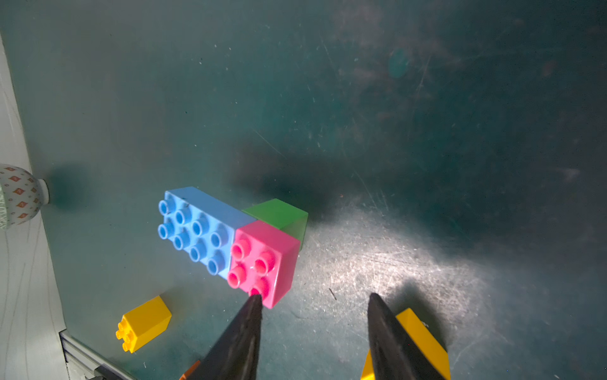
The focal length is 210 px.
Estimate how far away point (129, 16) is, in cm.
25.0
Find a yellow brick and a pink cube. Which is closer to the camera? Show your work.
Yellow brick: pixel (144, 322), depth ≈ 25.4 cm
Pink cube: pixel (264, 251), depth ≈ 11.1 cm
Comparison: 11.1 < 25.4
Closer: pink cube
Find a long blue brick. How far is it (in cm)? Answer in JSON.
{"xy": [201, 224], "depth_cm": 12.3}
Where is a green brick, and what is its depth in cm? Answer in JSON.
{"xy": [275, 211], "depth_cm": 15.2}
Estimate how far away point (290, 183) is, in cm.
16.8
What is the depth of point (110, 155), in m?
0.304
